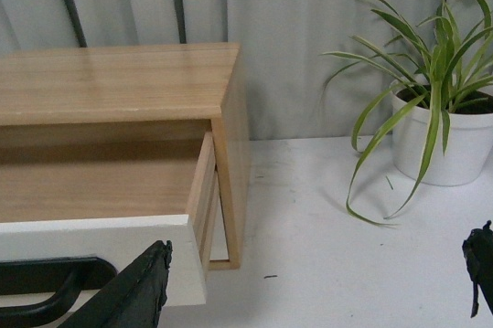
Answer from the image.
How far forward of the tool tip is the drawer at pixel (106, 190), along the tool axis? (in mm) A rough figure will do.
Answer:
Estimated 237mm.
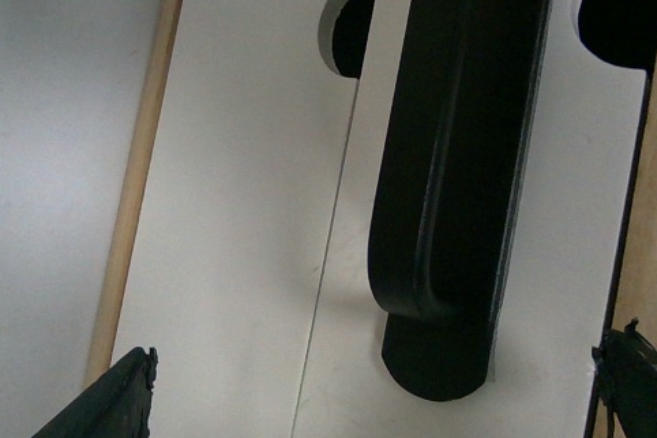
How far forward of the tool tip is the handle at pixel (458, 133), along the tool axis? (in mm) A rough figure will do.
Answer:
Estimated 39mm.
